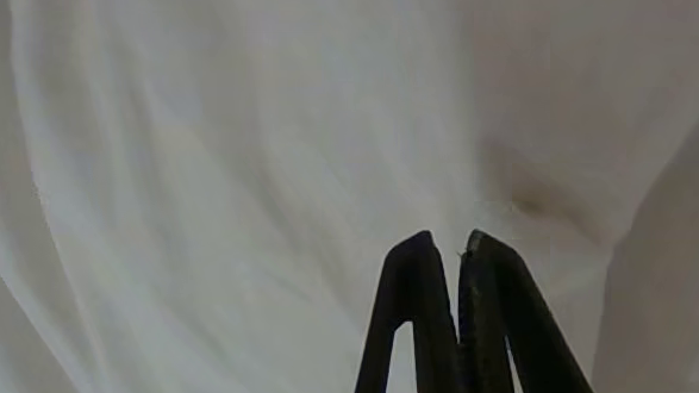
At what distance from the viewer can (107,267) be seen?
0.853ft

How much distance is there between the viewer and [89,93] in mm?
261

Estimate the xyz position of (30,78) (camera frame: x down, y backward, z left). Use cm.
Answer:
(-3.9, -27.7, 10.8)

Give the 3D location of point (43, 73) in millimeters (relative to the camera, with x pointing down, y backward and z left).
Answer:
(-41, -274, 103)

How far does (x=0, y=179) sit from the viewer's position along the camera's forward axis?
0.291 meters

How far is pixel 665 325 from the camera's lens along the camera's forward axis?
0.312 m

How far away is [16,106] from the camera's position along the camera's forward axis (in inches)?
11.27

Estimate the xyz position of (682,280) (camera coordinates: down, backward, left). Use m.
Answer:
(0.035, -0.313, -0.141)

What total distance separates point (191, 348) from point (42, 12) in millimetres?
127

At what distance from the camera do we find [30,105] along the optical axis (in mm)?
276

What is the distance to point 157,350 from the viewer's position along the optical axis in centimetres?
25.5

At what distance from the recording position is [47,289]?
0.928 feet

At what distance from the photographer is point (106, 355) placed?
271 millimetres
